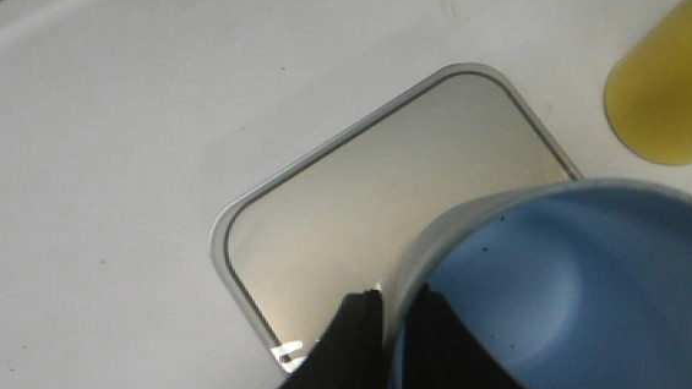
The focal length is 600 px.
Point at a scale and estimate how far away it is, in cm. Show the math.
Pixel: (368, 192)
Edge pixels: (238, 303), (528, 107)
Apparent size = √((528 − 238)² + (303 − 107)²) = 350 px
Actual size ≈ 14.0 cm
Distance from the camera = focal length × actual size ÷ apparent size = 600 × 14.0 ÷ 350 = 24.0 cm
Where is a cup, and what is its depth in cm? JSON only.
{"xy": [600, 321], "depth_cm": 16.9}
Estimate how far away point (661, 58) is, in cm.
24.3
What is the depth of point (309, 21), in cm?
29.3
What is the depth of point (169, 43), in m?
0.286
